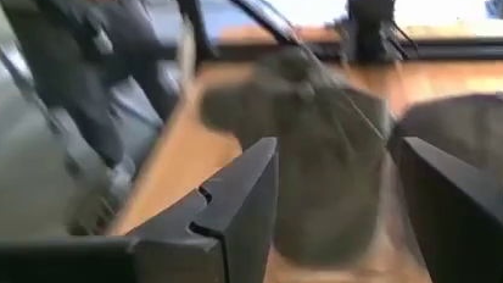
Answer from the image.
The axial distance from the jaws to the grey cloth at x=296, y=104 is 27.6 cm.
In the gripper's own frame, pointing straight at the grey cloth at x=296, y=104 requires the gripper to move down.
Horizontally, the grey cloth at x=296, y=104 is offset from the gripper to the left.
